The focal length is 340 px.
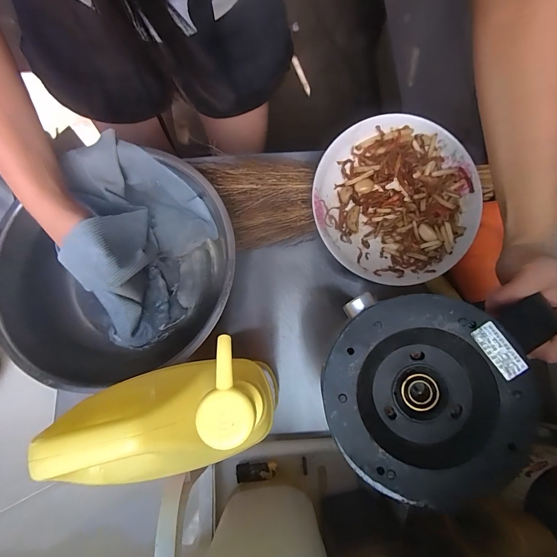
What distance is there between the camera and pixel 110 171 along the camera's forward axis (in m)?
0.387

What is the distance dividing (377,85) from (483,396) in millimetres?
1455

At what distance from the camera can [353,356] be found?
224 mm

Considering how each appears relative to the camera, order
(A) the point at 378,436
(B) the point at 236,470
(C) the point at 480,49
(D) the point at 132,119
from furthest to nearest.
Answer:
(D) the point at 132,119
(B) the point at 236,470
(C) the point at 480,49
(A) the point at 378,436

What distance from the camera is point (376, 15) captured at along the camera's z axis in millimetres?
1444

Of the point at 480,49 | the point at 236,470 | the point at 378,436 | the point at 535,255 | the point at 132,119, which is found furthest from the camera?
the point at 132,119

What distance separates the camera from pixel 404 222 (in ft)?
1.310

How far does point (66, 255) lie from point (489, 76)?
41.6cm

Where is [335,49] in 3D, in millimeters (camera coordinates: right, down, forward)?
(244, -973, 1432)

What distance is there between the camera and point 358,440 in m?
0.215

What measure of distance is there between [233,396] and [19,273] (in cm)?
35.6

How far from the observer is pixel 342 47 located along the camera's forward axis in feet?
4.713

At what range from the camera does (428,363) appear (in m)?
0.230

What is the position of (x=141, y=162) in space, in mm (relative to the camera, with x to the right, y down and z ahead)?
(-160, -136, 391)

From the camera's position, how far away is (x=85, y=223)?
31.6cm

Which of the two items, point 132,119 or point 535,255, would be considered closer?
point 535,255

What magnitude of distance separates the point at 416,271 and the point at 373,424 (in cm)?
21.6

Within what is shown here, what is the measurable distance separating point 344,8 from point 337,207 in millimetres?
1567

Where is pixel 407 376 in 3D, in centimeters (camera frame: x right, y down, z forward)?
(8.9, 6.8, 23.2)

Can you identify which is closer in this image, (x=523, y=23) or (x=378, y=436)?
(x=378, y=436)

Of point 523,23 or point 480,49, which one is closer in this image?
point 523,23

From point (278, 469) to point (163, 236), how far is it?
307mm

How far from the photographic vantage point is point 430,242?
1.289 ft
